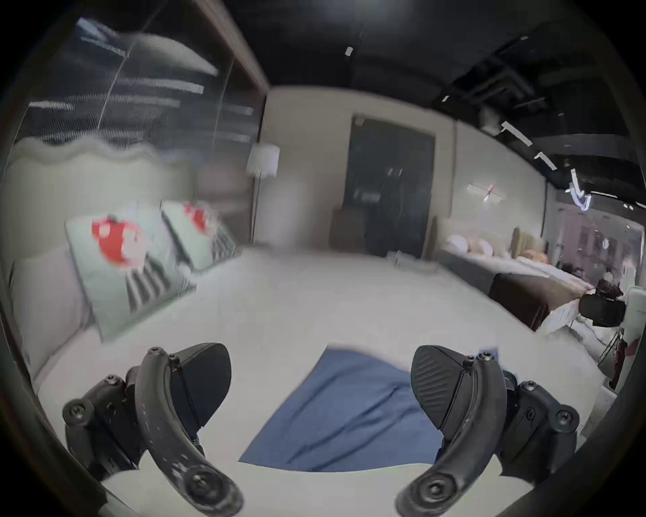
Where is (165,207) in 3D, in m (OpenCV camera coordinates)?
(-0.785, -0.254, 0.718)

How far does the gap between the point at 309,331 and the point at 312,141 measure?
2.798 meters

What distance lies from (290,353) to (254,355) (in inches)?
3.34

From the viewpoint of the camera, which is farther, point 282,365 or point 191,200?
point 191,200

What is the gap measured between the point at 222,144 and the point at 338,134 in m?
1.693

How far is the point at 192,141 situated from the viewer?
1.130 meters

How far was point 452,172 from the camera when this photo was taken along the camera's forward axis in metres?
2.611

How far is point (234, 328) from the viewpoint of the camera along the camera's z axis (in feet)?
1.545

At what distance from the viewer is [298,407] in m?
0.273

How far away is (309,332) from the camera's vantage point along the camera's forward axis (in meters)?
0.503

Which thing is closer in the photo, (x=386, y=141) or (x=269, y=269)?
(x=269, y=269)

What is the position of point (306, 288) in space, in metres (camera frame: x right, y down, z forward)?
(-0.071, 0.123, 0.776)

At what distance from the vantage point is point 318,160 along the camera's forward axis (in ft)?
8.509

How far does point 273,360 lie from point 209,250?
2.317ft

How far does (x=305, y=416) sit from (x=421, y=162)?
11.104 ft

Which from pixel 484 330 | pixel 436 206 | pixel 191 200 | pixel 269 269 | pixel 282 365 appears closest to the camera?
pixel 282 365

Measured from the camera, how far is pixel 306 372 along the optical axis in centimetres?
36.3

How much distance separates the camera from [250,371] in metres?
0.342

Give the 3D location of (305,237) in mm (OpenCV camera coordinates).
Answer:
(-276, -320, 2868)

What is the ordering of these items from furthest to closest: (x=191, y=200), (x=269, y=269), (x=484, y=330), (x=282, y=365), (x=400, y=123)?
(x=400, y=123) → (x=191, y=200) → (x=269, y=269) → (x=484, y=330) → (x=282, y=365)

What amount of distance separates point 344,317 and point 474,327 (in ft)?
1.638

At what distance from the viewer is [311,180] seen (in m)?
2.668

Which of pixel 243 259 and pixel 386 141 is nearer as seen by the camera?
pixel 243 259
